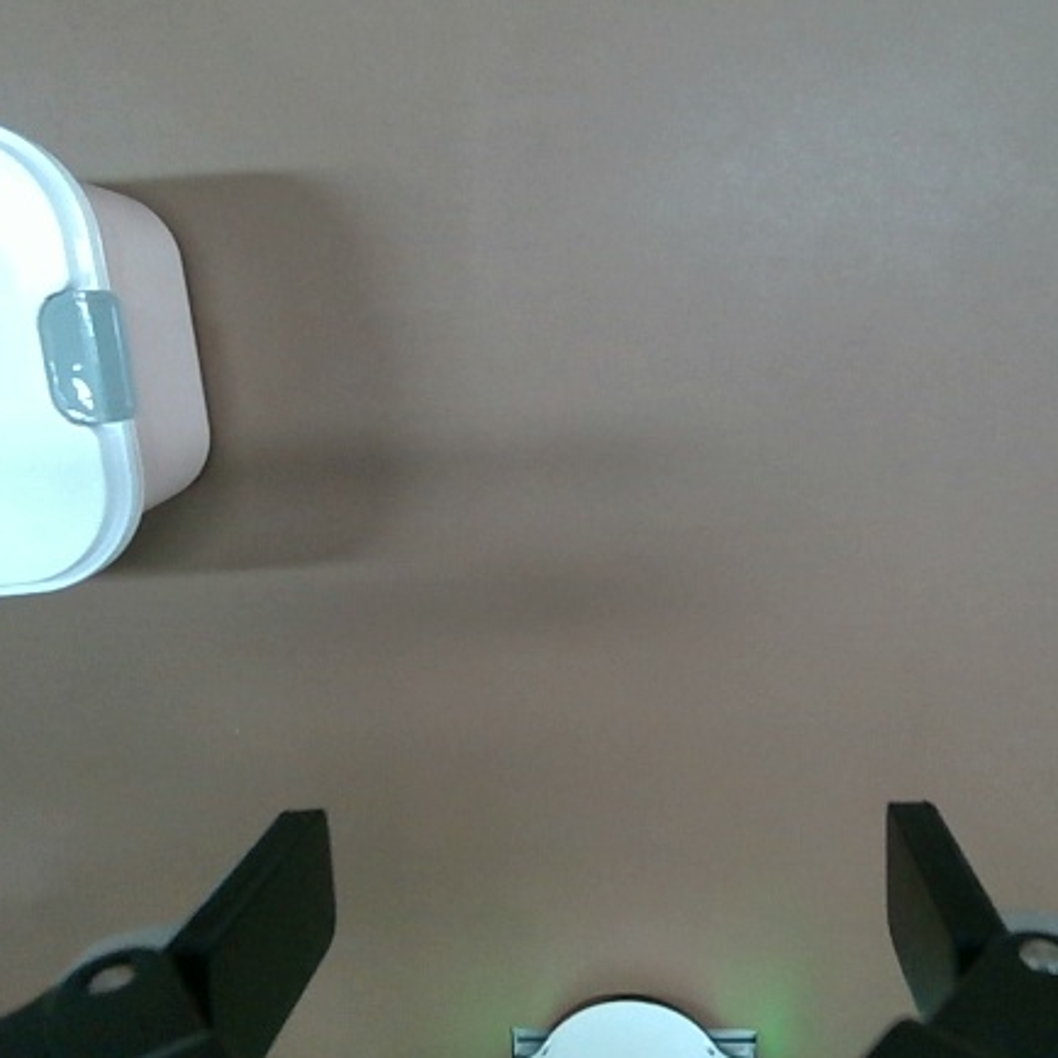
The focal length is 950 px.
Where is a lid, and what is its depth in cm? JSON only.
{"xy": [15, 469], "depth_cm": 47.7}
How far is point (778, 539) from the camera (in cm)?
63.4
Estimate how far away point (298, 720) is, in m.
0.67
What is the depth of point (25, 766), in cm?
68.0
